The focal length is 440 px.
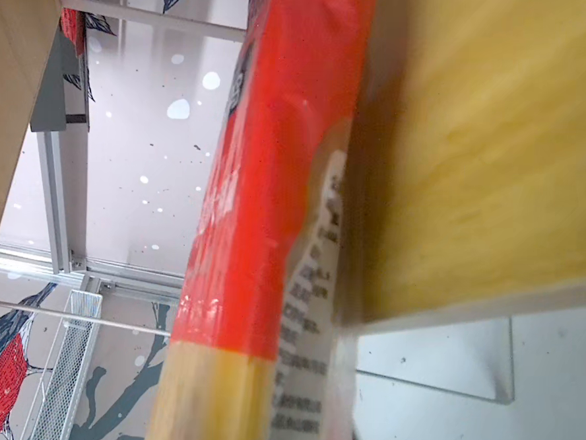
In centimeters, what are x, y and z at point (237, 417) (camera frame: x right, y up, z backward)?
(-1.1, -3.4, -8.2)

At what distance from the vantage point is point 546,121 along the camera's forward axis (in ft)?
0.277

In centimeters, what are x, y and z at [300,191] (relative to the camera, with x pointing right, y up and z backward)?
(0.1, 0.6, -9.8)

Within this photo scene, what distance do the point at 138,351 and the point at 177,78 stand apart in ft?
1.451

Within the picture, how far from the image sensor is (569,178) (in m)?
0.079

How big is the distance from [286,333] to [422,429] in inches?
13.10

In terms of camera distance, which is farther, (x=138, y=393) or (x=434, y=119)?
(x=138, y=393)

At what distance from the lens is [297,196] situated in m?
0.097

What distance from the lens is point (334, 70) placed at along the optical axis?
107 millimetres

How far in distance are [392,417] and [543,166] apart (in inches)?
15.10

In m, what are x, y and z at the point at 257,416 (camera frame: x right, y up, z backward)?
(-0.007, -0.034, -0.083)

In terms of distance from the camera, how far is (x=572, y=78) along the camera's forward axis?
81 mm

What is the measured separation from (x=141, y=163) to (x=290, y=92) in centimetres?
59.4

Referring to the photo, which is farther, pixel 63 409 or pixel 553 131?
pixel 63 409

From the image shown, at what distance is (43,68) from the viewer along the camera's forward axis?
26.9 centimetres

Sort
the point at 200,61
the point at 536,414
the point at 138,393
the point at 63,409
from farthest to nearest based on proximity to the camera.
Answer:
the point at 138,393 → the point at 63,409 → the point at 200,61 → the point at 536,414

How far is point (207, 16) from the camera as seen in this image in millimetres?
514

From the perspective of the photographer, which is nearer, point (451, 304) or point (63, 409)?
point (451, 304)

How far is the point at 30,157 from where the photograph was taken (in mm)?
610

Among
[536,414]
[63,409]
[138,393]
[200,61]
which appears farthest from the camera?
[138,393]

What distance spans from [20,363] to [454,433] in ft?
2.082

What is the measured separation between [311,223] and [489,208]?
31 millimetres

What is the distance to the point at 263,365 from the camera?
0.086 metres
